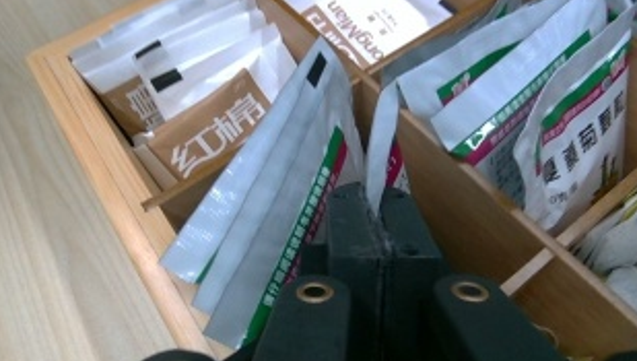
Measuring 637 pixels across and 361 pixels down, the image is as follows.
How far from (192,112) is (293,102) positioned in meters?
0.060

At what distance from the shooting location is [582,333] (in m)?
0.104

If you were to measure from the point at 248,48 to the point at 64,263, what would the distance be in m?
0.121

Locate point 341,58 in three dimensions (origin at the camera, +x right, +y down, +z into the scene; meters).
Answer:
(0.007, -0.037, 0.137)

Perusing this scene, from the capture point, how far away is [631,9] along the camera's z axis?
0.124 m

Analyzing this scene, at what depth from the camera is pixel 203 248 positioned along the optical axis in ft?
0.311

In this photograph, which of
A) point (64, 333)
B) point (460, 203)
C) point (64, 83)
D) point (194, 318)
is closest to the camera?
point (194, 318)

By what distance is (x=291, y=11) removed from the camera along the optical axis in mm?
150

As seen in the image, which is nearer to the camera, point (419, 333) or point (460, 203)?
point (419, 333)

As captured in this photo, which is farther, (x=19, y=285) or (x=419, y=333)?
(x=19, y=285)

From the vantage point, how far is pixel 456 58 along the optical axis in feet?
0.413

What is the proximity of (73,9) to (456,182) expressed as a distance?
272 mm

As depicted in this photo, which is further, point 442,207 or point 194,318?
point 442,207

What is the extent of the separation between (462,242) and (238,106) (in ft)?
0.285

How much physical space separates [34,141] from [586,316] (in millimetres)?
247

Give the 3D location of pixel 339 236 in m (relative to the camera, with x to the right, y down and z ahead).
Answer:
(0.004, 0.010, 0.079)

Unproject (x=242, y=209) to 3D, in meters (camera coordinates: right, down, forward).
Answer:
(-0.016, 0.006, 0.097)

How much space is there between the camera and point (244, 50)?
16.2 centimetres

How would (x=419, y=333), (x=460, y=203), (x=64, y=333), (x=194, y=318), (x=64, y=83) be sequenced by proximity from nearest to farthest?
(x=419, y=333) < (x=194, y=318) < (x=460, y=203) < (x=64, y=83) < (x=64, y=333)

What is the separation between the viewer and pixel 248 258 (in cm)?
9.5

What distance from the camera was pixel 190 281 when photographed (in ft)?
0.306

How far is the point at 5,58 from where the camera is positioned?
262 mm

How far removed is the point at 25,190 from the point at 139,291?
0.083 m
